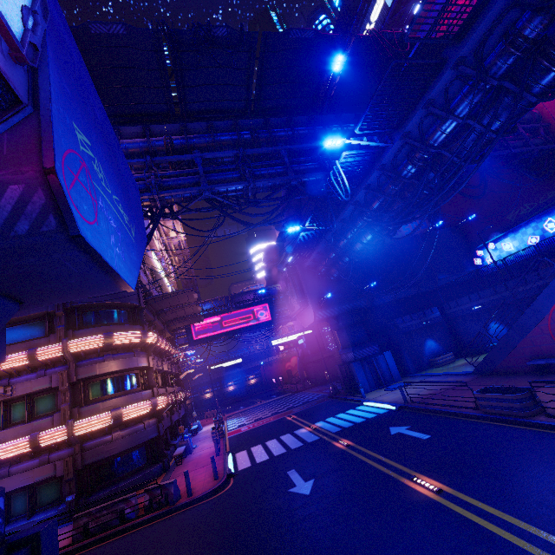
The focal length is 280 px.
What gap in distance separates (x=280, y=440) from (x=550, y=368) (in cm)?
1583

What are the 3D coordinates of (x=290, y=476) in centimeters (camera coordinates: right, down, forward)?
(59, 866, 1208)

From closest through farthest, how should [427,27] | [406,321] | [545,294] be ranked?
[545,294]
[406,321]
[427,27]

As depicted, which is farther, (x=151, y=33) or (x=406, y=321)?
(x=406, y=321)

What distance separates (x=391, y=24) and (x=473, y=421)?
45015 mm

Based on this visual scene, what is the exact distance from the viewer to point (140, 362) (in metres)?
19.7

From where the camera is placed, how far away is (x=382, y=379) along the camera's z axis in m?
24.4

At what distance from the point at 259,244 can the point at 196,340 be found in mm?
40069

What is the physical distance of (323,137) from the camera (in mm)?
18047

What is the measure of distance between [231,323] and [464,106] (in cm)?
3863

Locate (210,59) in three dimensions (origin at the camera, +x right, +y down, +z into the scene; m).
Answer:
(-3.30, -10.71, 13.62)

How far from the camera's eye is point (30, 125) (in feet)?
14.8

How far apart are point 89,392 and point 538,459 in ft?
70.7

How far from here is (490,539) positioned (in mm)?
5789

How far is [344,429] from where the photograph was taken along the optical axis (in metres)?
16.4

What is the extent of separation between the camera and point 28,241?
4578mm

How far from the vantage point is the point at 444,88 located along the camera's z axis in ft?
34.5

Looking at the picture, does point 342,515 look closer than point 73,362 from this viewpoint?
Yes

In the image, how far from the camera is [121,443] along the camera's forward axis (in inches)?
655

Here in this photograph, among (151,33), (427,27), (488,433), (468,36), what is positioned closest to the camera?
(468,36)

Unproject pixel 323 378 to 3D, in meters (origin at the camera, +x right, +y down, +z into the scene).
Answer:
(7.17, 15.62, 42.91)

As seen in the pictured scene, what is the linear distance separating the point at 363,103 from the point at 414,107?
896 centimetres

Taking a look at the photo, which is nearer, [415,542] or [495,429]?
[415,542]
